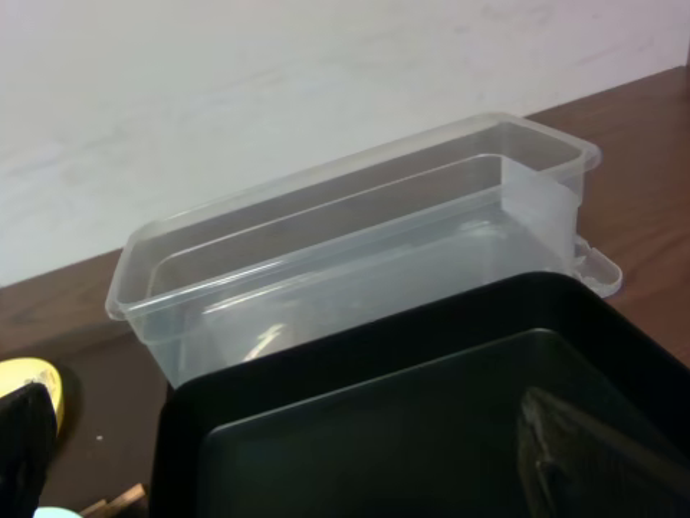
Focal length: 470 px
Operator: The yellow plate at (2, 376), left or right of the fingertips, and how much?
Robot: Roughly 10.0 in left for the yellow plate.
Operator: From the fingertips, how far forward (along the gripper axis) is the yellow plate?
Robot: Around 10.5 in forward.
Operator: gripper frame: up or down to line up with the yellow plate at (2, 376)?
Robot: The gripper should go down.
